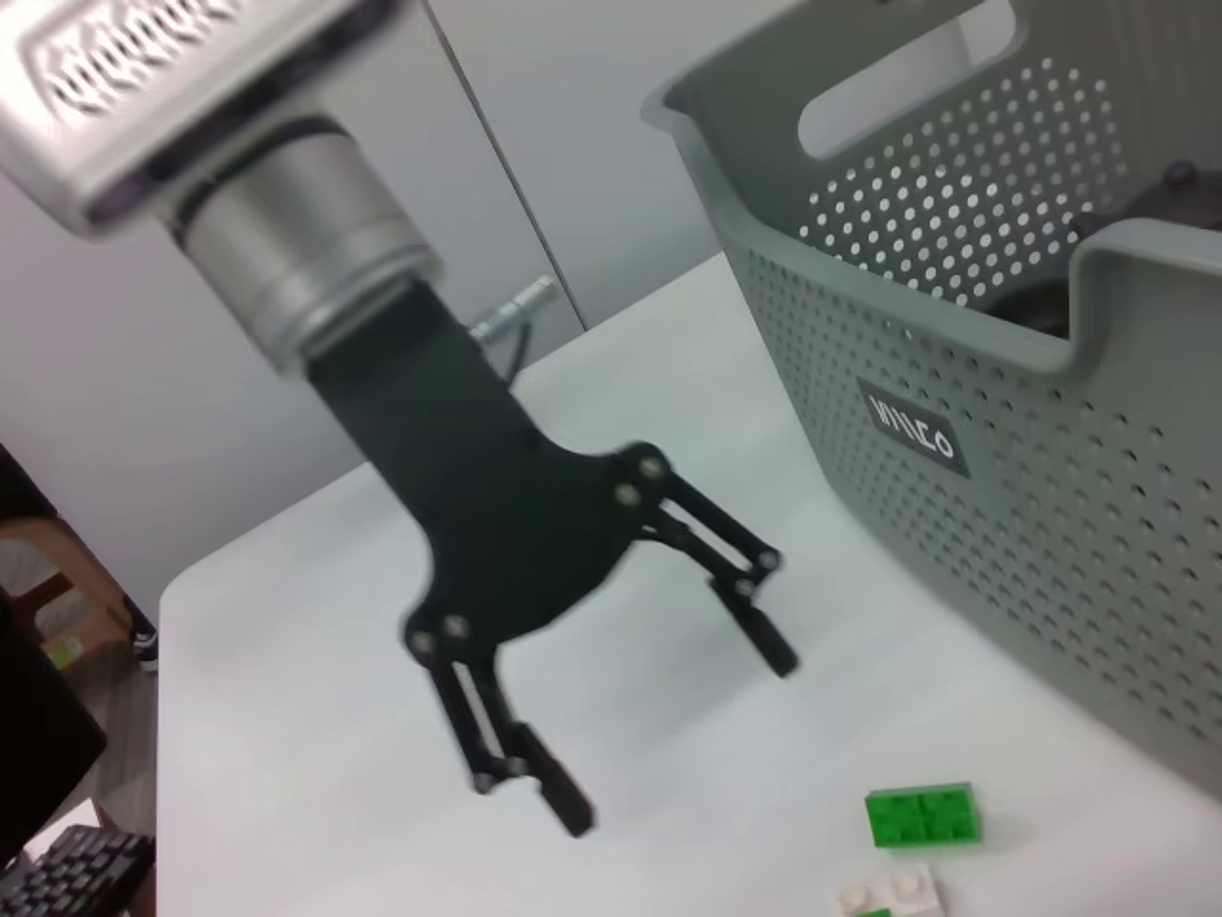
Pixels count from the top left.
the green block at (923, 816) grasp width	1.8 centimeters
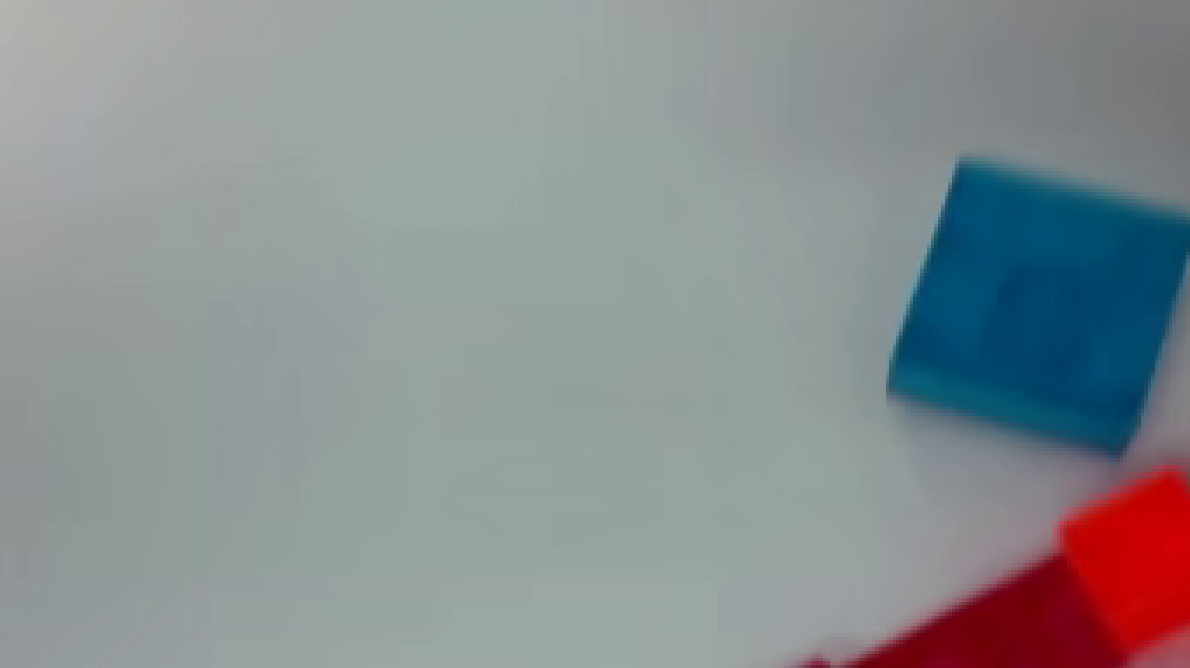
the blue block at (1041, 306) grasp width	3.1 centimeters
